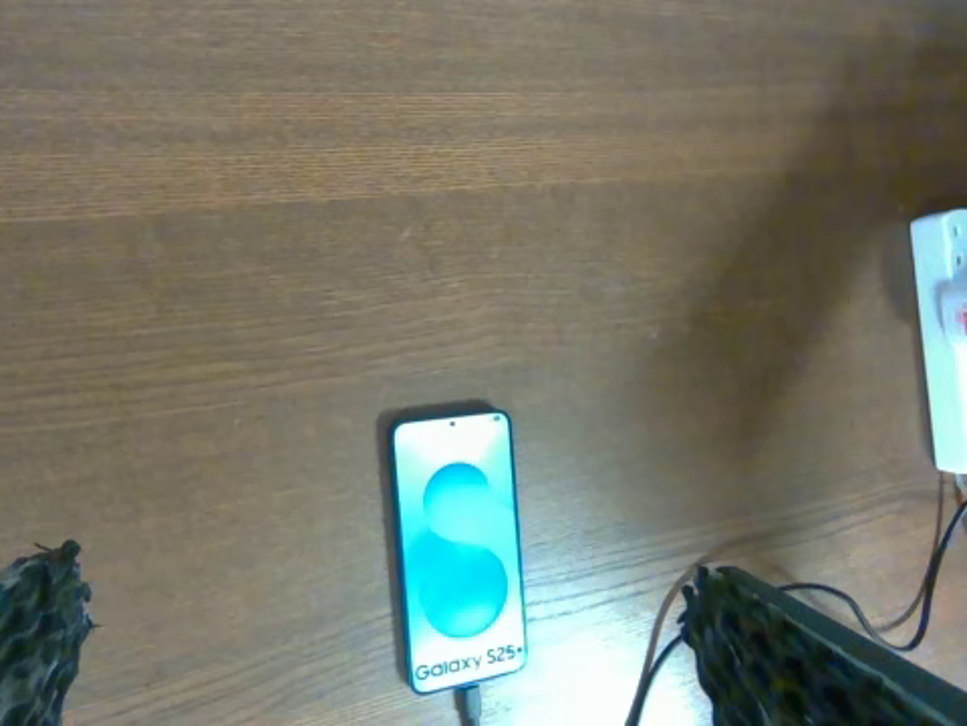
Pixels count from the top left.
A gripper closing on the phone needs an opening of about 7.3 cm.
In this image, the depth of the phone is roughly 37.7 cm.
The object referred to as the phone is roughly 15.4 cm long.
